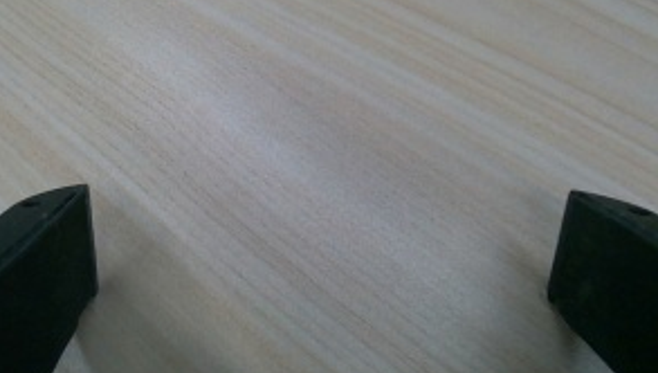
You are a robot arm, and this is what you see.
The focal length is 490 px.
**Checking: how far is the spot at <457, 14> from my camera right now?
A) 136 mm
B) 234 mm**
A

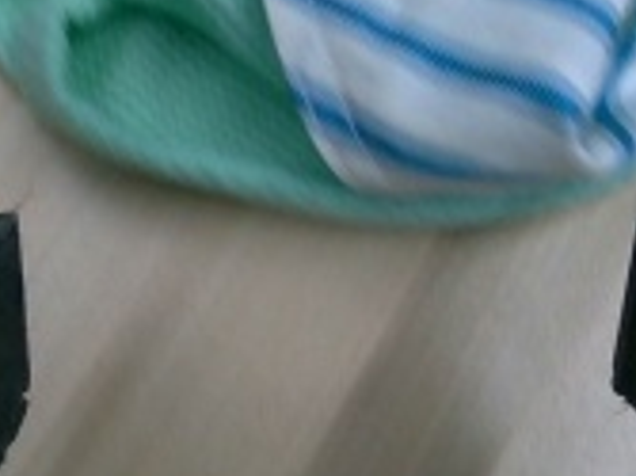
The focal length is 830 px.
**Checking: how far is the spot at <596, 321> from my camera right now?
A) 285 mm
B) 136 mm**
B

